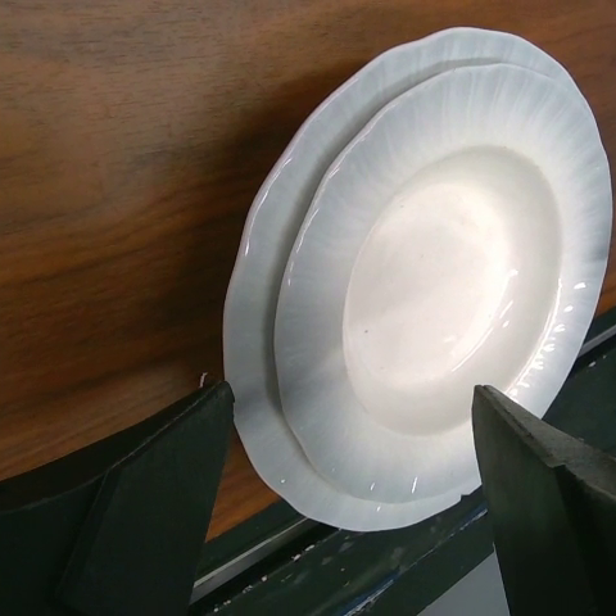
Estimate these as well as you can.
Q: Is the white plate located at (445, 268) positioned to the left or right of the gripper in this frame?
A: Right
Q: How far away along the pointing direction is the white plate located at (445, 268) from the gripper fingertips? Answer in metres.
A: Roughly 0.084 m
